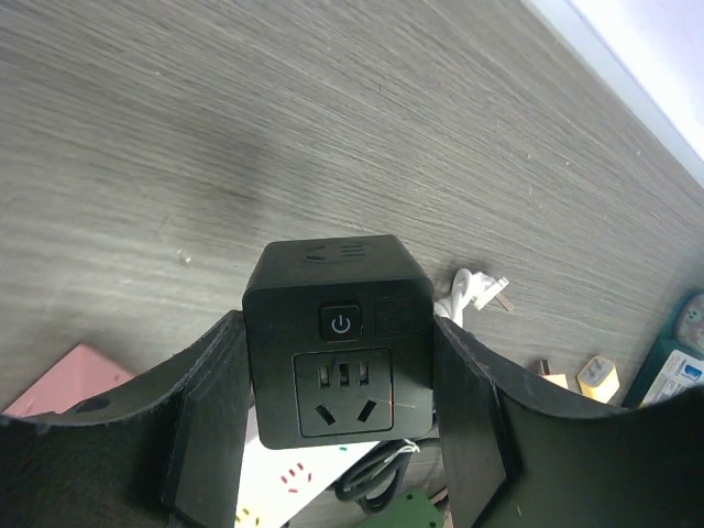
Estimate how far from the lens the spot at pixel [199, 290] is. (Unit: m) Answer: 0.239 m.
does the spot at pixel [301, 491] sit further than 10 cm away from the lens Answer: Yes.
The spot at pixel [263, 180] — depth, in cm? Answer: 23.7 cm.
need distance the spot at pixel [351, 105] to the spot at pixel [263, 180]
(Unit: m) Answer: 0.068 m.
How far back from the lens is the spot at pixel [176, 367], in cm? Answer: 9.3 cm.
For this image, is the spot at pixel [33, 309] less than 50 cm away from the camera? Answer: Yes.
